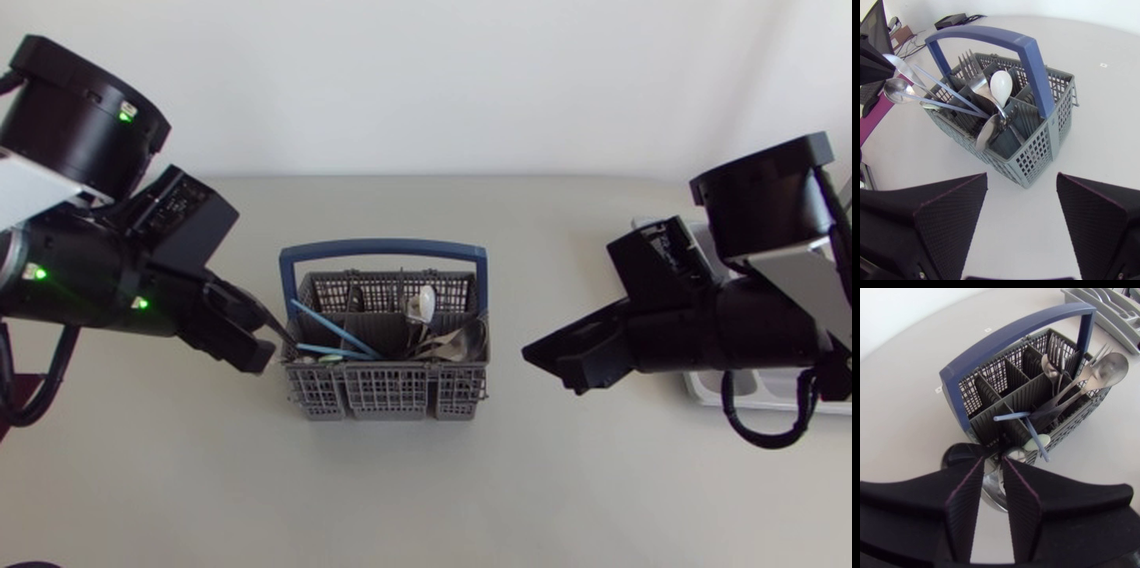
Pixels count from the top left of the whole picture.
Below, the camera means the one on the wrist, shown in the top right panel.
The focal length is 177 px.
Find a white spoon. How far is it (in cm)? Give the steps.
Pixel: (1002, 81)
Endpoints: (1001, 70), (1001, 107)
Size in the image = 107 − 70 = 37 px
Real size ≈ 4.7 cm
Depth = focal length × real size ÷ size in the image = 177 × 4.7 ÷ 37 = 22.5 cm
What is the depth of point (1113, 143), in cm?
28.4
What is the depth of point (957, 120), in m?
0.291
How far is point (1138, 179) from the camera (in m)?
0.236
